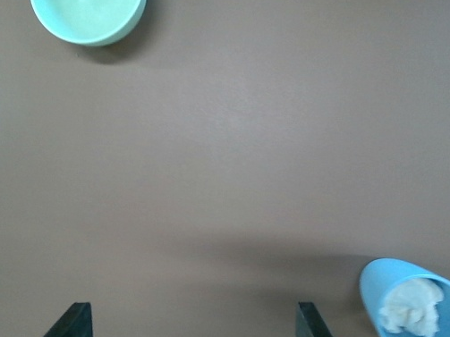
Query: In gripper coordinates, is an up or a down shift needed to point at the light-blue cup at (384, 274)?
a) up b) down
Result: b)
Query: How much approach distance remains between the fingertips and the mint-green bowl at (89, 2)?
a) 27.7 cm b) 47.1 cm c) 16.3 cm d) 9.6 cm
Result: a)
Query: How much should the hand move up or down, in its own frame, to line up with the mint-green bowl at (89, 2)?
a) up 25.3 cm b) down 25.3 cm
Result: a)
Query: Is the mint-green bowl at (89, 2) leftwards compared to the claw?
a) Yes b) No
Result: a)
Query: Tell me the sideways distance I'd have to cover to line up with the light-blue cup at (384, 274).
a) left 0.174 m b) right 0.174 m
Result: b)
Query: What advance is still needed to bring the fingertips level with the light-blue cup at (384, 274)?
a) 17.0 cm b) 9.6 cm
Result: a)
